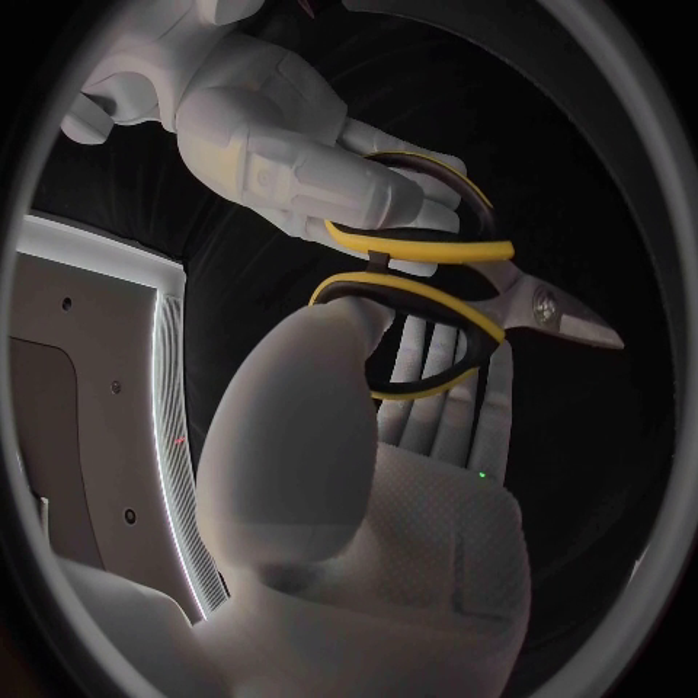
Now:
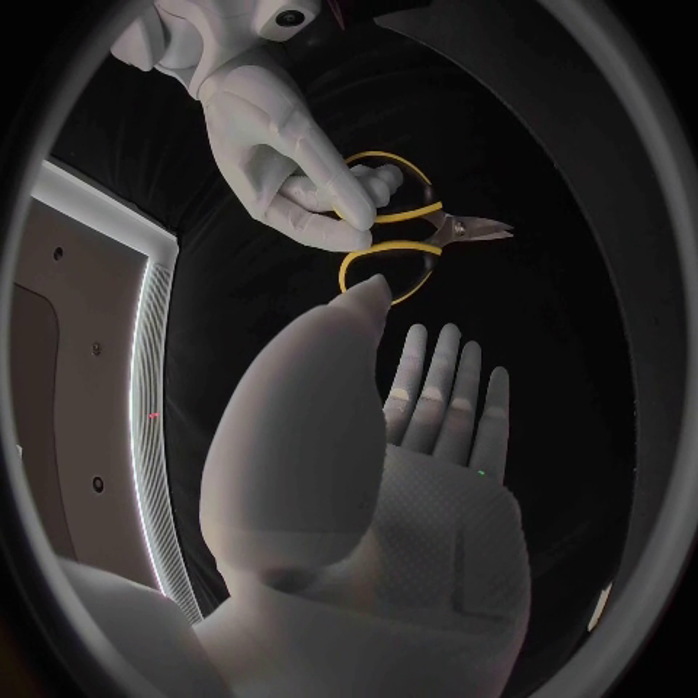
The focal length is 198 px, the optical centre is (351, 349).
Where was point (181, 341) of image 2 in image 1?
[198, 364]
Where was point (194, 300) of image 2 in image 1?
[206, 323]
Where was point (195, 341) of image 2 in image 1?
[212, 363]
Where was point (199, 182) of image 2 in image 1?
[198, 207]
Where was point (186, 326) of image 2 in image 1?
[202, 350]
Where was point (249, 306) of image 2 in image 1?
[260, 321]
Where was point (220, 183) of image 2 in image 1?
[218, 204]
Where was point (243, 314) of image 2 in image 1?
[255, 331]
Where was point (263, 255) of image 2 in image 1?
[268, 268]
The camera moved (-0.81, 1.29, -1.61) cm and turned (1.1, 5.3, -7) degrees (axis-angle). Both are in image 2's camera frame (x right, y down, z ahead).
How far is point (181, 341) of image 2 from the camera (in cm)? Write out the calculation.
In image 1: (198, 364)
Lens distortion: too large to triangulate
Depth ≈ 80.6 cm
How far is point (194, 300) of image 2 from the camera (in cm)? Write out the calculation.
In image 1: (206, 323)
Lens distortion: too large to triangulate
Depth ≈ 79.1 cm
